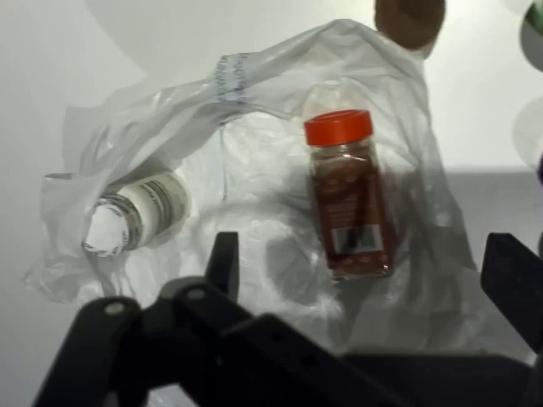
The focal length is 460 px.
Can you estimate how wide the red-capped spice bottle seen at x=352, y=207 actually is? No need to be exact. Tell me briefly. It measures about 45 millimetres.
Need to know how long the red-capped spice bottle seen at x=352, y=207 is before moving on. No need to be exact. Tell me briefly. I'd say 108 millimetres.
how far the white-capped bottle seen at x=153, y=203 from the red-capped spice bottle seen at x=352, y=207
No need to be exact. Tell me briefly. I get 133 millimetres.
